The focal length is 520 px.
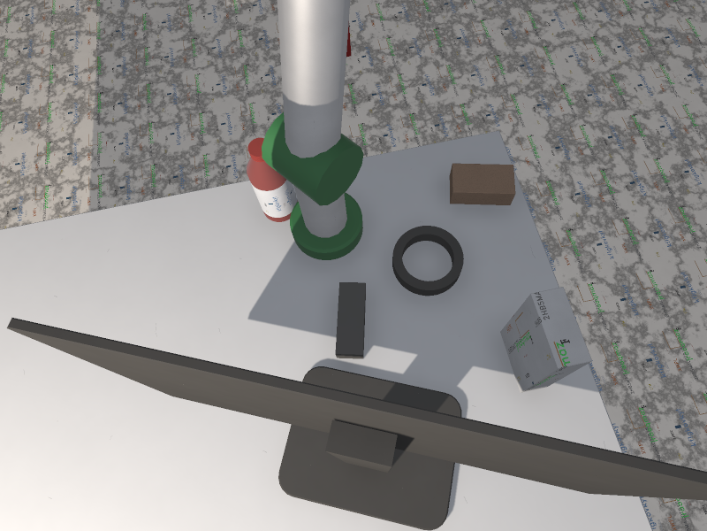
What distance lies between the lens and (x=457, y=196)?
0.797 meters

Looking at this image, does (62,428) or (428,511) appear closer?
(428,511)

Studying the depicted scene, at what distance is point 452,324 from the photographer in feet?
2.438

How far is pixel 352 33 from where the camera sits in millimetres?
2148

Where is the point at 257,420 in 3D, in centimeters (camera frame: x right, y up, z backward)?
(-13.1, -21.2, -70.4)

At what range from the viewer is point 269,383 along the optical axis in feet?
1.094

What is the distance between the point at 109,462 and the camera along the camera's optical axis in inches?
27.27

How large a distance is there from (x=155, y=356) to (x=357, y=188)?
0.545 m

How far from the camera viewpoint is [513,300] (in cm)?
75.2

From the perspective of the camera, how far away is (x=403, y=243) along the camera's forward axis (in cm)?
77.0

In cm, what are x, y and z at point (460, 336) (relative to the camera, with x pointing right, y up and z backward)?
(15.3, -10.1, -73.6)

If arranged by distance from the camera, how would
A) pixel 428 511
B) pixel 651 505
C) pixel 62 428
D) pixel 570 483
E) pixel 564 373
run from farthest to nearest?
pixel 651 505, pixel 62 428, pixel 428 511, pixel 564 373, pixel 570 483

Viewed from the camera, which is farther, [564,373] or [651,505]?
[651,505]

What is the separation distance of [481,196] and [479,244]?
0.074 meters

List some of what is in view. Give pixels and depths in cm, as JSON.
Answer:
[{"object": "block", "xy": [351, 320], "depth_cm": 72.5}, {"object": "box", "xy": [544, 341], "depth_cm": 57.3}, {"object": "monitor", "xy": [376, 434], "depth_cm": 42.3}]

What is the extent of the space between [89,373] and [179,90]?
1616mm

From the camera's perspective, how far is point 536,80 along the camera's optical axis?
200.5 centimetres

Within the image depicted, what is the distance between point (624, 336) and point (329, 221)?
4.183 feet
